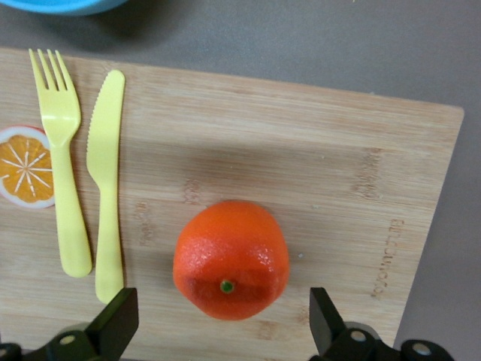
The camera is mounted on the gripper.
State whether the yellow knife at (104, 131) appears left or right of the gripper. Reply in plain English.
Relative to the end effector, the yellow knife at (104, 131) falls on the left.
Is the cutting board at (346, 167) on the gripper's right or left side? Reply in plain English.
In this image, the cutting board at (346, 167) sits on the gripper's right.
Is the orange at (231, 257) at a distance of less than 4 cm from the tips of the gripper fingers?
yes
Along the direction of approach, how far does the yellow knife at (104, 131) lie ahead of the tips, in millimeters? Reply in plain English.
The remaining forward travel before the fingers are even with the yellow knife at (104, 131) is 39 mm.
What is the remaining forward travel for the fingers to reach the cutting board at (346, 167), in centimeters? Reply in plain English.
Only counting the approach direction, the cutting board at (346, 167) is forward of the fingertip plane by 4.8 cm.
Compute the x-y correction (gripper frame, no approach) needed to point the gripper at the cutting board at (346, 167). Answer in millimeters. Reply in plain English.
The alignment correction needed for the cutting board at (346, 167) in the gripper's own frame is 84 mm to the right and 70 mm up.
